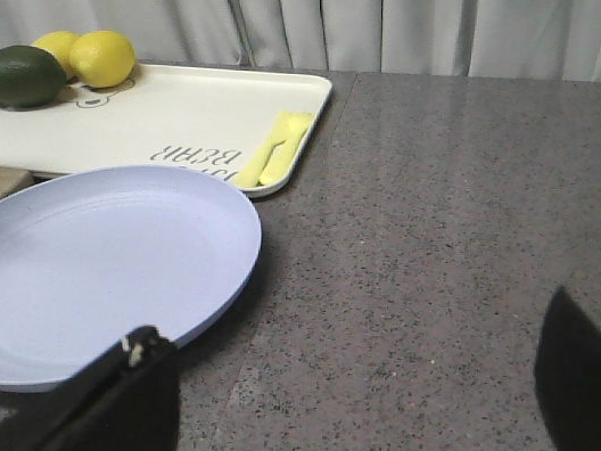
Prompt: The gripper needs to line up with the plate at pixel [98, 254]; what side-to-side move does that take? Use a full sentence.
Response: Taken left-right from the claw, the plate at pixel [98, 254] is located 187 mm to the left.

Prompt: How far to go forward till I'm level with the plate at pixel [98, 254]? Use a full sentence.
Response: The gripper's remaining advance to be level with the plate at pixel [98, 254] is 284 mm.

